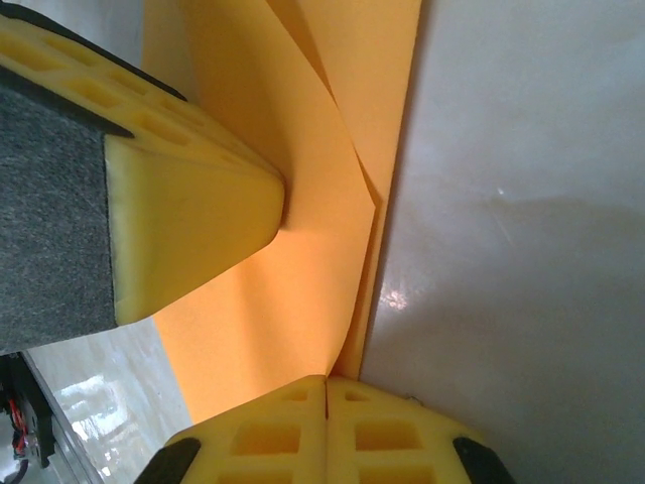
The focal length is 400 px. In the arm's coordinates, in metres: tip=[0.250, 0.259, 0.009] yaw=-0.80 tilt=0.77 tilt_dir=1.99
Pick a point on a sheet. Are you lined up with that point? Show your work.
Sheet: at (303, 304)
Where the gripper would land, going straight down: (329, 393)
Gap right in the image ≈ -0.007 m
Gap up in the image ≈ 0.022 m
Image right, in the arm's axes = (cos(yaw), sin(yaw)) = (cos(-0.80), sin(-0.80)) = (0.697, -0.717)
Image up, in the arm's axes = (-sin(yaw), cos(yaw)) = (0.717, 0.697)
Move = gap right × image right + gap up × image up = -0.007 × (0.697, -0.717) + 0.022 × (0.717, 0.697) = (0.011, 0.020) m
Target = tip + move = (0.250, 0.259) + (0.011, 0.020) = (0.261, 0.279) m
Distance to move = √(0.011² + 0.020²) = 0.023 m
Lined up (within 0.02 m)? 0.023 ≥ 0.02, so no
